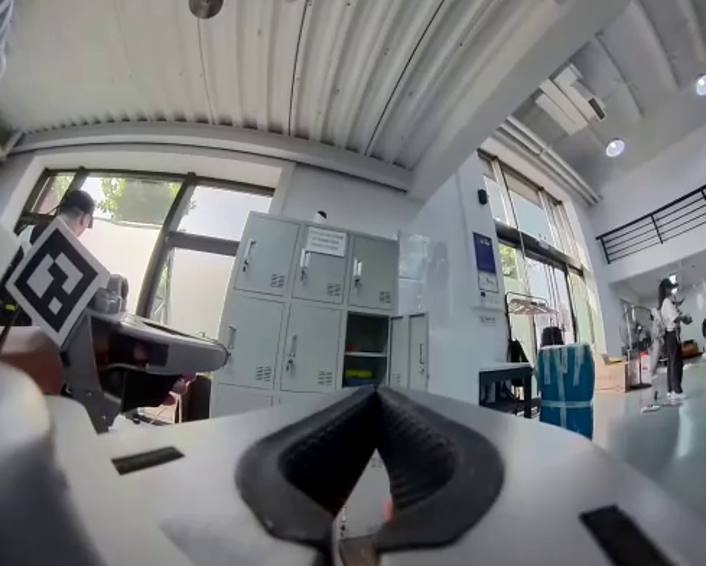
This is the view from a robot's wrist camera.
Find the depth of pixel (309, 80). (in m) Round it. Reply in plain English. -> The camera is 1.2 meters from pixel (309, 80).
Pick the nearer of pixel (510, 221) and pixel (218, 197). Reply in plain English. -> Pixel (218, 197).
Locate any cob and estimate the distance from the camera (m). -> No cob in view, so I can't say.
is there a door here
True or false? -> true
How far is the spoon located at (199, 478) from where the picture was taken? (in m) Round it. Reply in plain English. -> I can't find the spoon in this picture.
